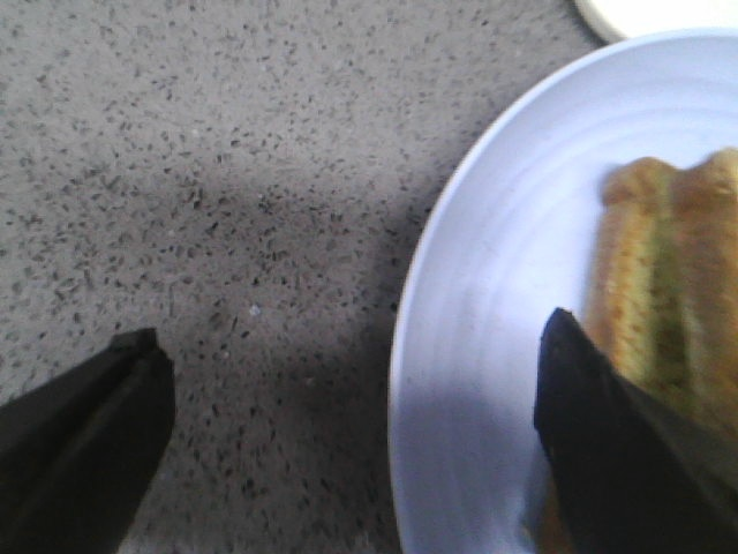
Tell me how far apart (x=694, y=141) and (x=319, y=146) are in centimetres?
12.1

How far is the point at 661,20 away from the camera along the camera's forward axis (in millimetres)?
199

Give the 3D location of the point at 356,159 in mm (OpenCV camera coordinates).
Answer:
(-4, -28, 175)

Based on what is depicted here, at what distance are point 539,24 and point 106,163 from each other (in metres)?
0.15

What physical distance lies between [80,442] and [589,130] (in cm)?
15.5

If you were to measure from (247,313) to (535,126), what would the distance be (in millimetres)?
96

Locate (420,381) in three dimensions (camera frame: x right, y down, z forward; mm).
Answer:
(13, 33, 142)

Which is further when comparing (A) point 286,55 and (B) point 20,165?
(A) point 286,55

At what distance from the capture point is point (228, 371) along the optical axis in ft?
0.51

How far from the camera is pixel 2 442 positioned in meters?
0.06

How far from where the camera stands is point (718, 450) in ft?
0.23

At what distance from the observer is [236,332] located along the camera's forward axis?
158mm

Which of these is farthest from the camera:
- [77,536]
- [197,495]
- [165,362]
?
[197,495]

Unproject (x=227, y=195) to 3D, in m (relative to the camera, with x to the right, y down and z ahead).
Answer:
(-0.042, -0.016, 0.166)

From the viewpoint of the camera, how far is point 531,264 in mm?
171

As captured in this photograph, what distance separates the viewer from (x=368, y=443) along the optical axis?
0.16 meters

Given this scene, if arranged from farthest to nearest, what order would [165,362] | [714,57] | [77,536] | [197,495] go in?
[714,57] → [197,495] → [165,362] → [77,536]

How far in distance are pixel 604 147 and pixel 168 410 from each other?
5.70 inches

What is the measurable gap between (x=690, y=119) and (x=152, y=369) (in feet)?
0.58

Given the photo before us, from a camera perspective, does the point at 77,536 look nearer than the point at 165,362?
Yes

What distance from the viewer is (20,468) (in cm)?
6.4

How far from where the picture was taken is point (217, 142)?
0.17m
